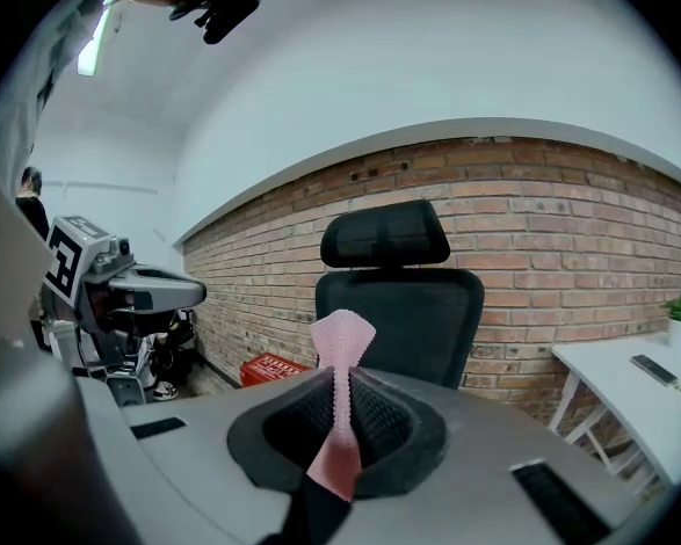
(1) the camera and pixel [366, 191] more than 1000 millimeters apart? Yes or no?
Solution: no
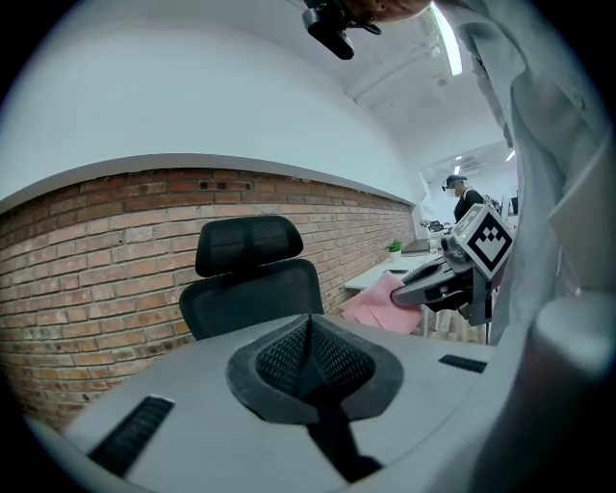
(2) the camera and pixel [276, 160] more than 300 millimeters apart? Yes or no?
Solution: yes
